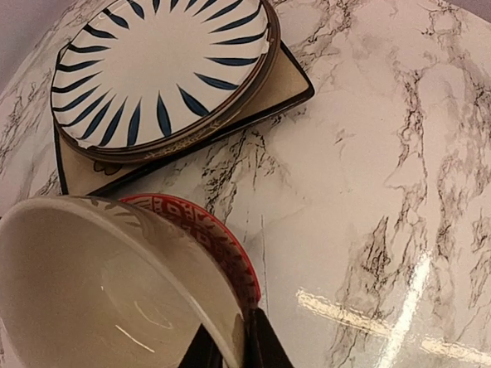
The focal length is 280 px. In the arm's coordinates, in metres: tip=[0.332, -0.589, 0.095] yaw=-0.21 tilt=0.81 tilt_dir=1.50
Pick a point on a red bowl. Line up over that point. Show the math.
Red bowl: pixel (184, 214)
Where the gripper would land: (255, 302)
Gap right in the picture ≈ -0.027 m
Gap up in the picture ≈ 0.046 m
Picture right, in the arm's axes = (cos(yaw), sin(yaw)) = (cos(-0.21), sin(-0.21)) = (0.978, -0.208)
Picture up, in the arm's axes = (-sin(yaw), cos(yaw)) = (0.208, 0.978)
Move = gap right * picture right + gap up * picture up = -0.027 * (0.978, -0.208) + 0.046 * (0.208, 0.978) = (-0.017, 0.051) m
Goal = tip + move = (0.332, -0.589) + (-0.017, 0.051) = (0.315, -0.538) m
Length of the move = sqrt((-0.017)^2 + 0.051^2) = 0.054 m
Lined up to begin with (within 0.02 m)? 0.054 >= 0.02, so no
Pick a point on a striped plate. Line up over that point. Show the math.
Striped plate: pixel (172, 60)
Where the gripper would land: (255, 302)
Gap right in the picture ≈ -0.056 m
Gap up in the picture ≈ 0.177 m
Picture right, in the arm's axes = (cos(yaw), sin(yaw)) = (cos(-0.21), sin(-0.21)) = (0.978, -0.208)
Picture up, in the arm's axes = (-sin(yaw), cos(yaw)) = (0.208, 0.978)
Move = gap right * picture right + gap up * picture up = -0.056 * (0.978, -0.208) + 0.177 * (0.208, 0.978) = (-0.018, 0.185) m
Goal = tip + move = (0.332, -0.589) + (-0.018, 0.185) = (0.314, -0.404) m
Length of the move = sqrt((-0.018)^2 + 0.185^2) = 0.186 m
Lined up to begin with (within 0.02 m)? 0.186 >= 0.02, so no
